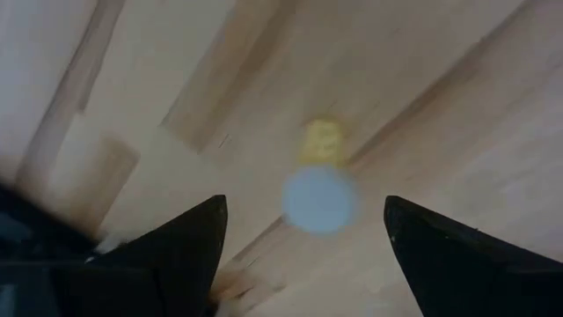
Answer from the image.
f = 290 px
Prompt: Give the depth of the white cap relative to the camera. (Unit: inches)
Response: ~3.9 inches

Prompt: Give a pixel on a small amber medicine bottle, and its distance along the optical axis in inches.
Response: [323, 145], 6.2 inches

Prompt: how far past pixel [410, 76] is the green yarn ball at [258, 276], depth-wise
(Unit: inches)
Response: Not found

